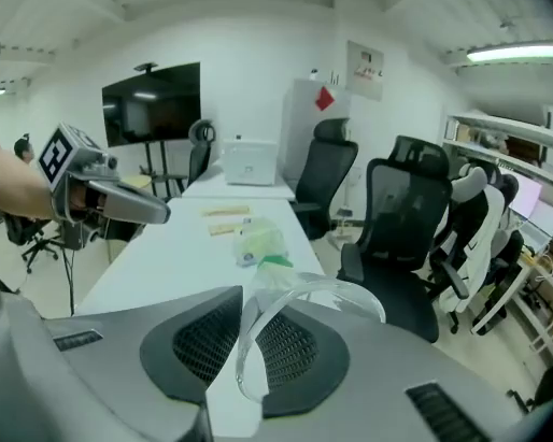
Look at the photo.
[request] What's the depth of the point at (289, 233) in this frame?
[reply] 0.63 metres
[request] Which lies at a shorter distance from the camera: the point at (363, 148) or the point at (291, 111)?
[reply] the point at (291, 111)
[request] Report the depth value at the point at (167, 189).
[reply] 2.03 metres
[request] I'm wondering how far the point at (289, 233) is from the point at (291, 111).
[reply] 1.36 metres
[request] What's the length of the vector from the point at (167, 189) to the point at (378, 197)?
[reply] 2.52 metres
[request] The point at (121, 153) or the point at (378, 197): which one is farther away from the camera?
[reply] the point at (121, 153)
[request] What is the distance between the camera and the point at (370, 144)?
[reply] 2.23 metres
